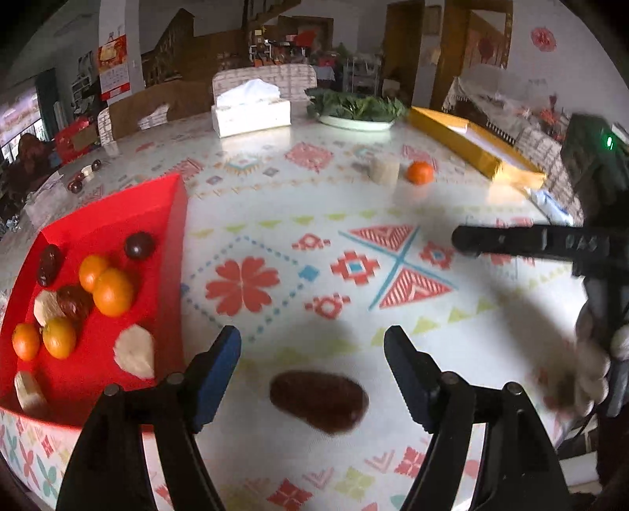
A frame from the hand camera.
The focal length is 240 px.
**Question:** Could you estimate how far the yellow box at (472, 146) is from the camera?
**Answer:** The depth is 33.1 cm.

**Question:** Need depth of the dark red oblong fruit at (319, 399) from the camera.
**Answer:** It's 10.9 cm away.

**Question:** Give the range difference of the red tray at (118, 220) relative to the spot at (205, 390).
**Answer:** It's 13.9 cm farther away.

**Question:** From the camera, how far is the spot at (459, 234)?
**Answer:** Depth: 14.7 cm.

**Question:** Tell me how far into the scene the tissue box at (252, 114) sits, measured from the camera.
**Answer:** Around 35.8 cm.

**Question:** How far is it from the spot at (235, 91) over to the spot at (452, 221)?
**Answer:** They're about 42.3 cm apart.

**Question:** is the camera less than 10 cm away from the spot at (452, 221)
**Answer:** No.

